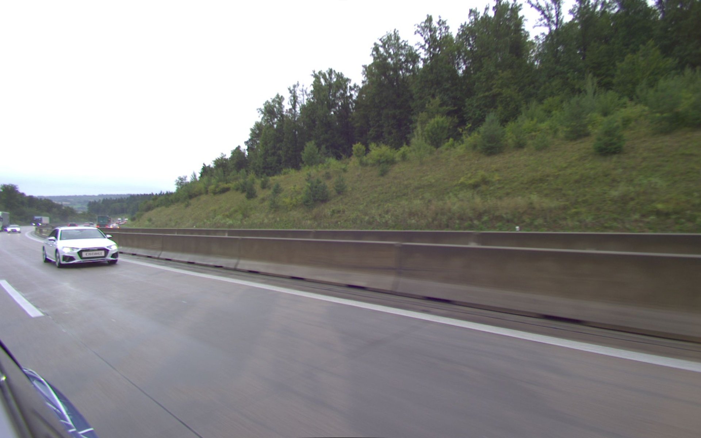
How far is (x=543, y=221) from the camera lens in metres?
26.4

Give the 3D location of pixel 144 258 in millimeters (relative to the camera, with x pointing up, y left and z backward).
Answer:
(-1792, 8992, -16318)

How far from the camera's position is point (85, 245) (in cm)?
1523

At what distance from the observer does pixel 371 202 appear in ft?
138

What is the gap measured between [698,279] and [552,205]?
80.3 ft

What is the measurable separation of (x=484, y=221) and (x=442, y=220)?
3862 mm

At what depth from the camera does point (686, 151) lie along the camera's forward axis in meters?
26.5

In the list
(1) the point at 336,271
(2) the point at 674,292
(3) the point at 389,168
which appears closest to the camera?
(2) the point at 674,292

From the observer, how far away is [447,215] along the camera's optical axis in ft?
106

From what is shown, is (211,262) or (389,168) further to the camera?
(389,168)

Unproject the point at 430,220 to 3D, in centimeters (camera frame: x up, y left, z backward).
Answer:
(-23, -764, -3247)

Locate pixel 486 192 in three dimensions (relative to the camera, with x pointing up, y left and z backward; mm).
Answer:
(2201, -12848, -33184)

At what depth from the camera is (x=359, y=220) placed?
1539 inches

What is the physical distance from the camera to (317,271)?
8.95 m

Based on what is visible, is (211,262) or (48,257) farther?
(48,257)

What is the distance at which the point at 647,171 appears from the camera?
26.4 m

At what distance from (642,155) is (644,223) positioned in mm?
8464

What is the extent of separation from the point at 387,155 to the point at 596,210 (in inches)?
1110

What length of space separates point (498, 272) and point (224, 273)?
335 inches

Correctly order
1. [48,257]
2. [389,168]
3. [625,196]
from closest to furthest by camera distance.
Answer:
[48,257]
[625,196]
[389,168]

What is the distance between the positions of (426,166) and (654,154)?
21.5 m

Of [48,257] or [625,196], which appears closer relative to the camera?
[48,257]

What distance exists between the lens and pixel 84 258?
595 inches
